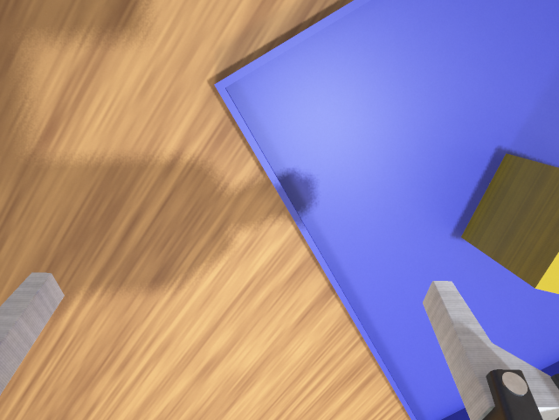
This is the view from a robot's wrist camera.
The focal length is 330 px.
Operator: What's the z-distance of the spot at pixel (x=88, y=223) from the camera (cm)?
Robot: ~17.5 cm.
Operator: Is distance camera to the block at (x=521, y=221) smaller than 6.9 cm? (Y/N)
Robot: N.
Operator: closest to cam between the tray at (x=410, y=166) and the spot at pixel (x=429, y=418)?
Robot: The tray at (x=410, y=166).
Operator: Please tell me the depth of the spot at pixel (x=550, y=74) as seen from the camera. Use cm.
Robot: ~17.7 cm.
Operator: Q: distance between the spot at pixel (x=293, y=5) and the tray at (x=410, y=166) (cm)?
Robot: ~10.2 cm.
